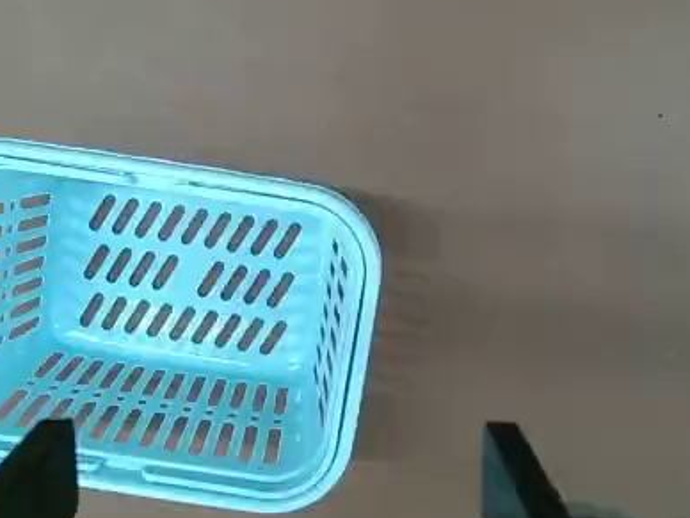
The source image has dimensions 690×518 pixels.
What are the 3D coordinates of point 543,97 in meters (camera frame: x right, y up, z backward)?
(0.179, 0.146, -0.620)

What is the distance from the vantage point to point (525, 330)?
0.661m

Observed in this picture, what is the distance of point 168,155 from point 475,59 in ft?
0.961

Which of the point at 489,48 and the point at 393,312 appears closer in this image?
the point at 489,48

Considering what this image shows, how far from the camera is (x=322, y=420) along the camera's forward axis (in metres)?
0.528

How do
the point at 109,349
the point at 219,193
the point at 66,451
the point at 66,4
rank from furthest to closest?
the point at 109,349 > the point at 66,4 > the point at 219,193 > the point at 66,451

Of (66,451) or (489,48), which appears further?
(489,48)

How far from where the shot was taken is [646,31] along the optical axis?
0.610 meters

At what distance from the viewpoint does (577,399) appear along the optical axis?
0.675 m

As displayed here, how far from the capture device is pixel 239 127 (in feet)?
2.039

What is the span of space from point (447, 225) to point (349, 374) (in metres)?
0.213

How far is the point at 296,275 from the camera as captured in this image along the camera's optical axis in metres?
0.646

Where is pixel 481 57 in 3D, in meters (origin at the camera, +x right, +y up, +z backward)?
(0.122, 0.180, -0.612)

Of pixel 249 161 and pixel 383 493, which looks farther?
pixel 383 493

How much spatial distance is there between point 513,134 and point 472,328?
18.4 centimetres

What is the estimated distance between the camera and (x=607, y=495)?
2.277 ft

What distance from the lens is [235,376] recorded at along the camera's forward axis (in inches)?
25.67

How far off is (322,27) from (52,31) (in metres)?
0.246

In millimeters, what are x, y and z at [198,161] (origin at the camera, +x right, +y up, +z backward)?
(-135, 90, -627)

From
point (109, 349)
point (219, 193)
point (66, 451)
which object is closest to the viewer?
point (66, 451)

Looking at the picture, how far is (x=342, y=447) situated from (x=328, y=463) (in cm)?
1.6

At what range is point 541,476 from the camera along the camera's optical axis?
11.9cm

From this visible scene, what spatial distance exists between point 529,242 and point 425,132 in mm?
140
